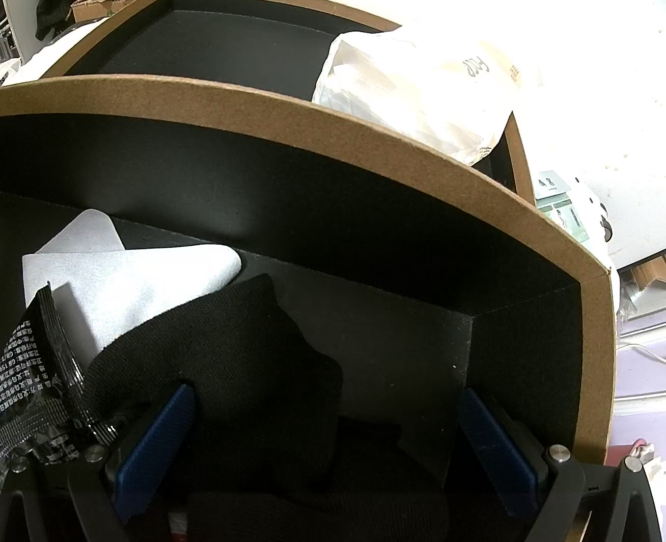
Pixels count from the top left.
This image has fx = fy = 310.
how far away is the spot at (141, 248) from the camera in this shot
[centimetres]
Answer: 11.4 cm.
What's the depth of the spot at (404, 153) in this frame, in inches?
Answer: Approximately 2.5 in.
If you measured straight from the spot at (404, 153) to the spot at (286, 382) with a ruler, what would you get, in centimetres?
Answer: Best guess: 8.2 cm.
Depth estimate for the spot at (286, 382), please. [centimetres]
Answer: About 10.3 cm from the camera.
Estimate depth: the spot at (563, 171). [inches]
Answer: About 10.0 in.
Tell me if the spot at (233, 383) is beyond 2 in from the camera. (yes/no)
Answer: Yes
